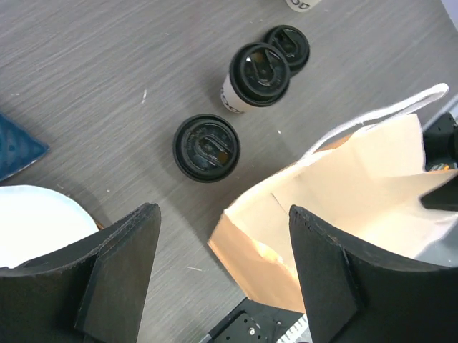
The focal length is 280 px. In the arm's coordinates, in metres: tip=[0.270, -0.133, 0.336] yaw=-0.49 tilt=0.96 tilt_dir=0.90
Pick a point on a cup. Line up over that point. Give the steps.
Cup: pixel (256, 82)
Where the gripper would land: (175, 195)
Error right in the picture ≈ 0.096 m
Error up in the picture ≈ 0.152 m
Picture right, in the arm's axes = (cos(yaw), sin(yaw)) = (cos(-0.49), sin(-0.49)) = (0.882, -0.471)
Picture up, in the arm's axes = (-sin(yaw), cos(yaw)) = (0.471, 0.882)
Move = error right × picture right + error up × picture up = 0.096 × (0.882, -0.471) + 0.152 × (0.471, 0.882) = (0.156, 0.089) m
Goal = tip + move = (0.270, -0.133) + (0.156, 0.089) = (0.426, -0.044) m
Distance to move = √(0.156² + 0.089²) = 0.180 m
Lined up already (within 0.02 m)? 0.180 ≥ 0.02, so no
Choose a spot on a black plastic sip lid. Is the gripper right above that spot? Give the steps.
Black plastic sip lid: pixel (205, 141)
Where the gripper would land: (175, 195)
Error right in the picture ≈ 0.028 m
Error up in the picture ≈ 0.071 m
Picture right, in the arm's axes = (cos(yaw), sin(yaw)) = (cos(-0.49), sin(-0.49)) = (0.882, -0.471)
Picture up, in the arm's axes = (-sin(yaw), cos(yaw)) = (0.471, 0.882)
Move = error right × picture right + error up × picture up = 0.028 × (0.882, -0.471) + 0.071 × (0.471, 0.882) = (0.058, 0.049) m
Goal = tip + move = (0.270, -0.133) + (0.058, 0.049) = (0.328, -0.084) m
Distance to move = √(0.058² + 0.049²) = 0.076 m
Lined up (within 0.02 m)? 0.076 ≥ 0.02, so no
